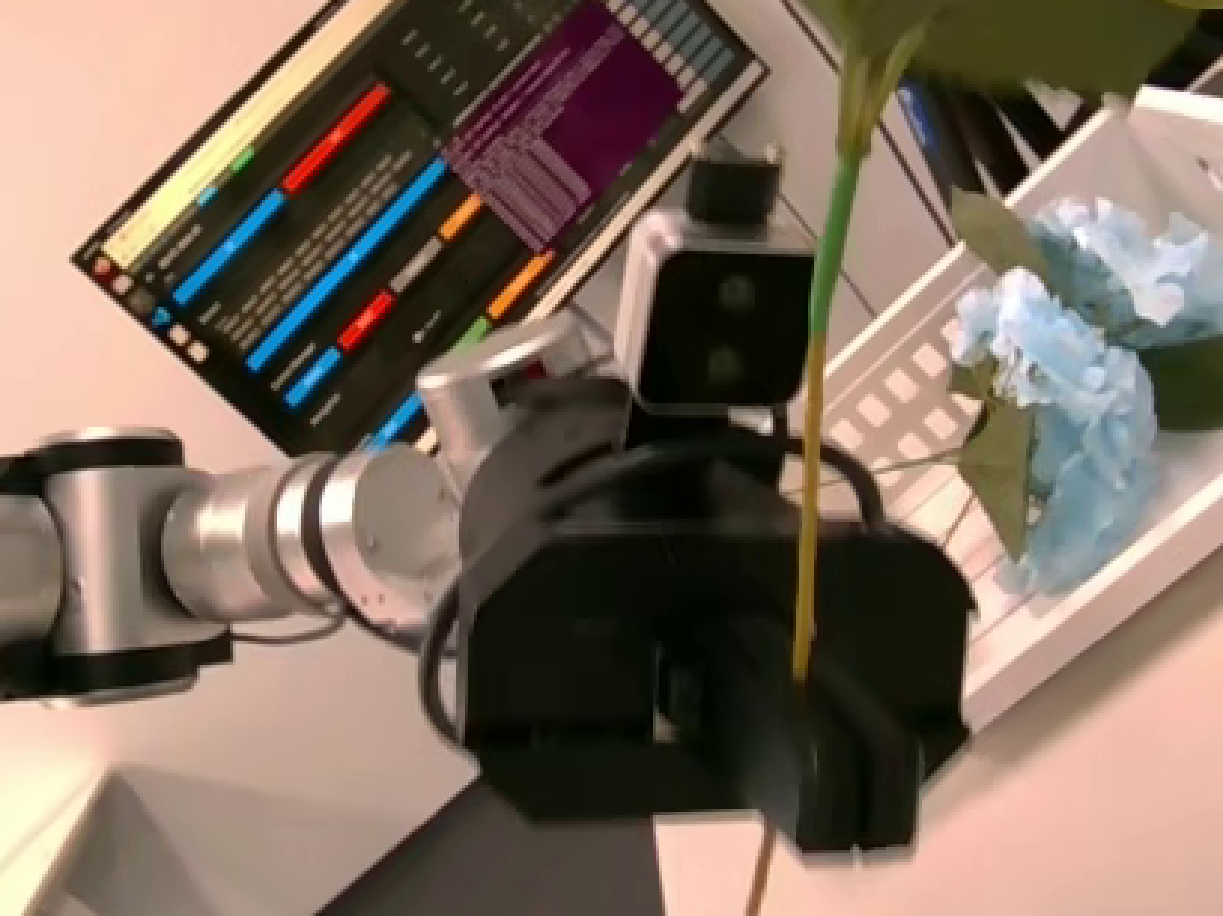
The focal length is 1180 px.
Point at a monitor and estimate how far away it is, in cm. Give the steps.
Pixel: (439, 156)
Opposite edges: (298, 36), (548, 293)
Size in the image = √((548 - 298)² + (293 - 36)²) = 359 px
Actual size ≈ 59.5 cm
Distance from the camera = focal length · actual size / size in the image = 1180 · 59.5 / 359 = 195.6 cm
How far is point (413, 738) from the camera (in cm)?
280.1
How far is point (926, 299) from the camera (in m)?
0.79
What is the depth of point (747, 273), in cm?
28.4
